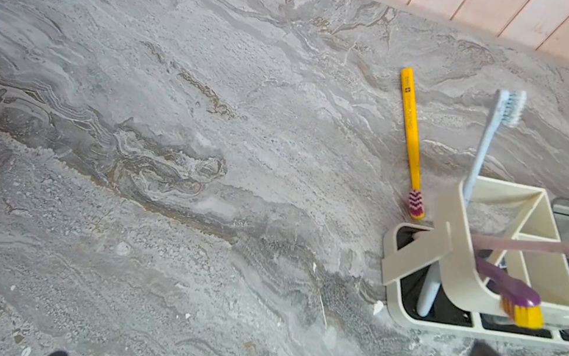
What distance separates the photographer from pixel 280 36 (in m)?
0.442

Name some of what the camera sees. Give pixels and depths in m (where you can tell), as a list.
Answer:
- grey marble-patterned desk (173, 83): 0.382 m
- pink toothbrush (539, 246)
- pale blue toothbrush (486, 144)

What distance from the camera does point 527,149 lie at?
1.532 ft

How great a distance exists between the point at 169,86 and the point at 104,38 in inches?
3.29

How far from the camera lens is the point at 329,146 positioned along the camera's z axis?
0.399 meters

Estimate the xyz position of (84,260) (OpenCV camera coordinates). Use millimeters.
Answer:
(-153, 58, 301)

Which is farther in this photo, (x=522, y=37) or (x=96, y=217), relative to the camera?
(x=522, y=37)

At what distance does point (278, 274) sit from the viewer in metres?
0.335

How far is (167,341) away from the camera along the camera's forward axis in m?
0.295

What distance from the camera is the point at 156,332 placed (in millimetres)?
296

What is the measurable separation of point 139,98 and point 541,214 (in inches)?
13.59

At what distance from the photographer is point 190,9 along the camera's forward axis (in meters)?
0.425

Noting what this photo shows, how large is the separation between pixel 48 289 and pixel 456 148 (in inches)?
15.99

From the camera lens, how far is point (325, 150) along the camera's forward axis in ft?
1.299

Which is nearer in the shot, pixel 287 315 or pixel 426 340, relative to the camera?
pixel 287 315

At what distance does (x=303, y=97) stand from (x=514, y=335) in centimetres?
27.5

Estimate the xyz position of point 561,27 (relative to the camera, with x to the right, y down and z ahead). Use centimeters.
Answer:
(38.4, -19.8, 54.8)

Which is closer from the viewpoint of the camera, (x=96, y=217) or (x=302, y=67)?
(x=96, y=217)
